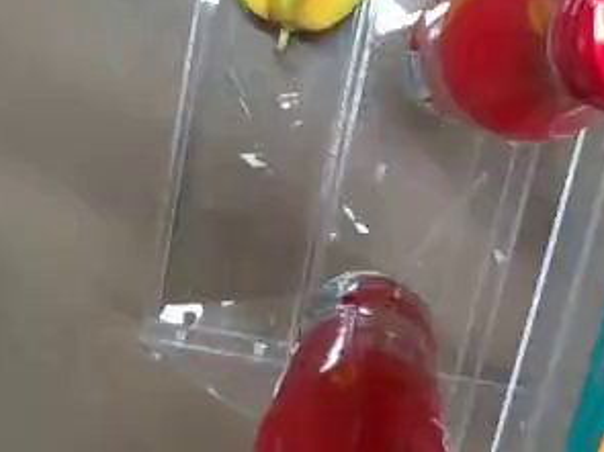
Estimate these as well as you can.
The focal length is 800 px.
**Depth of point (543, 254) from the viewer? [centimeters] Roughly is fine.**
41 cm

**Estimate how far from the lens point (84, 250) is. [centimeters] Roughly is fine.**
42 cm

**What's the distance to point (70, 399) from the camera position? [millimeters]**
431 mm

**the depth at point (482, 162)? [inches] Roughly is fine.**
16 in

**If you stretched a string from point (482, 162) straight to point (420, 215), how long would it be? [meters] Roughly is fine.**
0.04 m

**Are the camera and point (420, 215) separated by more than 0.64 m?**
No

